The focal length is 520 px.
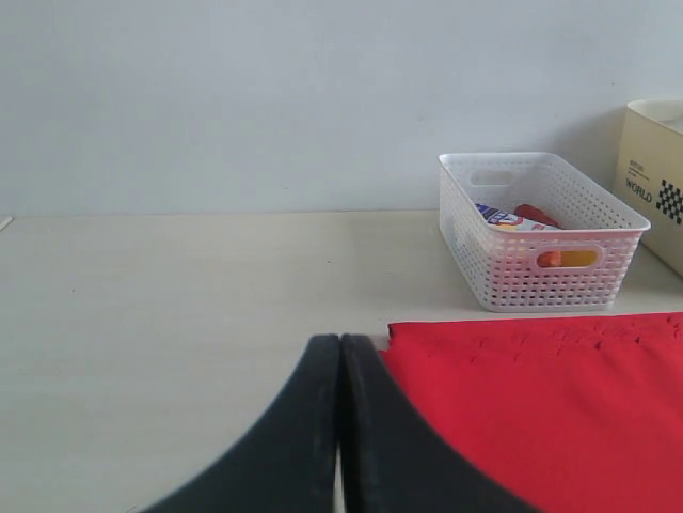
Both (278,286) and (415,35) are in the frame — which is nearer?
(278,286)

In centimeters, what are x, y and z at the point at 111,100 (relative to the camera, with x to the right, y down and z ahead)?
(-25.9, -14.9, 60.2)

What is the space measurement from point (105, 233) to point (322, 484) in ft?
2.052

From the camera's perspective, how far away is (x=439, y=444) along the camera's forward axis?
0.075 m

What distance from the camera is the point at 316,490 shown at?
0.203 feet

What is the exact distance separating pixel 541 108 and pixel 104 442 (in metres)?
0.565

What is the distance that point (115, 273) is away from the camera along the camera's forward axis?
543 mm

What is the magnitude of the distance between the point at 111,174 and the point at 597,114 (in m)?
0.593

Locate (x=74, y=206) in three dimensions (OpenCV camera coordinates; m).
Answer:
(-0.332, -0.032, 0.662)

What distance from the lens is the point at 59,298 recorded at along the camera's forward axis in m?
0.502

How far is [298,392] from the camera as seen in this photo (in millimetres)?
89

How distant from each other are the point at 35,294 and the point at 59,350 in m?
0.102

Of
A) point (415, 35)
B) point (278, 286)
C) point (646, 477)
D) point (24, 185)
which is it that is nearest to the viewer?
point (646, 477)

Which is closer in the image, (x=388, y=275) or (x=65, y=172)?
(x=388, y=275)

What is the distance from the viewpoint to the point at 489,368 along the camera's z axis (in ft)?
1.339

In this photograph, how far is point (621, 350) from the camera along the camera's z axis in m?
0.430

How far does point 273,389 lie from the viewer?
39.4 cm

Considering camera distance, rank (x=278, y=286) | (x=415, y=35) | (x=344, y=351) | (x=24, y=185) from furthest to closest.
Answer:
(x=24, y=185) > (x=415, y=35) > (x=278, y=286) > (x=344, y=351)

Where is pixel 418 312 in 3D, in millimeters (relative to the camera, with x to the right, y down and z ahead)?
(73, 73, 483)

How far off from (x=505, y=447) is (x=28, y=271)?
481 millimetres

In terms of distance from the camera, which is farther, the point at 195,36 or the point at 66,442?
the point at 195,36

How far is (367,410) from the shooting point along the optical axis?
0.274ft

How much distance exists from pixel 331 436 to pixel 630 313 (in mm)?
487
